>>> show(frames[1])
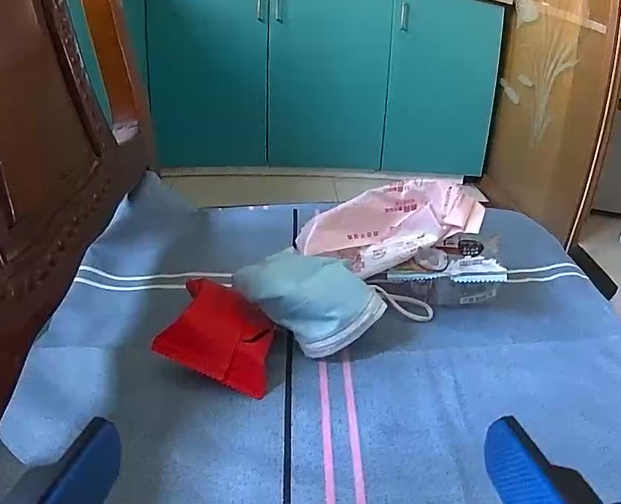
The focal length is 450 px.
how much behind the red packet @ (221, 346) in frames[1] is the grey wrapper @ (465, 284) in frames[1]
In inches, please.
1.6
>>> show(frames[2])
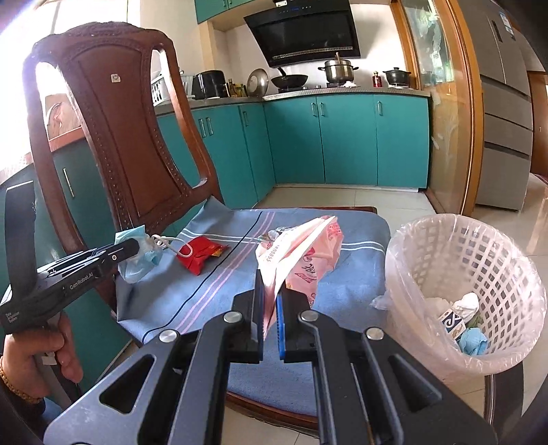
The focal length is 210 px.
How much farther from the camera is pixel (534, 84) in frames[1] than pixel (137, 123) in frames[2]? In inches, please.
37.9
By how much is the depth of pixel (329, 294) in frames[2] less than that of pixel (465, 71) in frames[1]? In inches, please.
48.8
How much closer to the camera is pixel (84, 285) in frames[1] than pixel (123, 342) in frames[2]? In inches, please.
9.3
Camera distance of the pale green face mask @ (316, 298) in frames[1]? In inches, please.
9.7
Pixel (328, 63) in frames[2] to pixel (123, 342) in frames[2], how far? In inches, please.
84.7
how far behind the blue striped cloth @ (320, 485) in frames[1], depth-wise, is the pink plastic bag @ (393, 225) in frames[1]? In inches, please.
4.6
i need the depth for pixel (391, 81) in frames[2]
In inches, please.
50.3
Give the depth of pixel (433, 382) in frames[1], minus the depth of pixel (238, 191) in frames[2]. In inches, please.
-40.4
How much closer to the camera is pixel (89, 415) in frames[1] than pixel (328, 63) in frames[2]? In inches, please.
42.5
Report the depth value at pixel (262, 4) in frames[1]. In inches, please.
53.1
